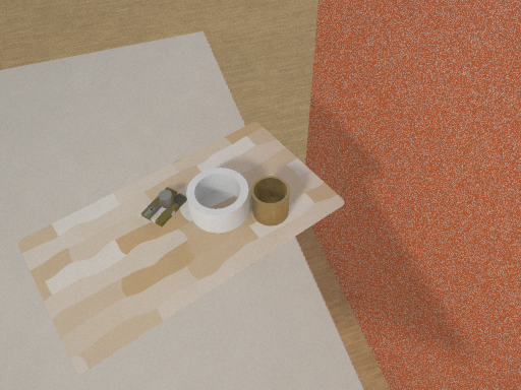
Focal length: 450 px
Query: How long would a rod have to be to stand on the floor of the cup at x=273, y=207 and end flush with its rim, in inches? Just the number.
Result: 2
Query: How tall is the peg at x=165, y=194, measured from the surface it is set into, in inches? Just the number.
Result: 1
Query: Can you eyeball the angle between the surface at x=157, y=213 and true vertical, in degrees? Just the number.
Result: 89
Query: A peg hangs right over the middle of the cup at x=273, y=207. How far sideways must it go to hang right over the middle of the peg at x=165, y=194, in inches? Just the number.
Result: 7
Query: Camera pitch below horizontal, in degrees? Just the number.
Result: 51
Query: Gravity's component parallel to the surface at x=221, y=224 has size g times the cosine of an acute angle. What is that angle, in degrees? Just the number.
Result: 0
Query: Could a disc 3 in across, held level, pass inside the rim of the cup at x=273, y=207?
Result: no
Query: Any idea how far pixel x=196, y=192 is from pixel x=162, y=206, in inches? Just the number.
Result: 3
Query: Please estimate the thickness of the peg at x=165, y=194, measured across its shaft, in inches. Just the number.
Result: 1
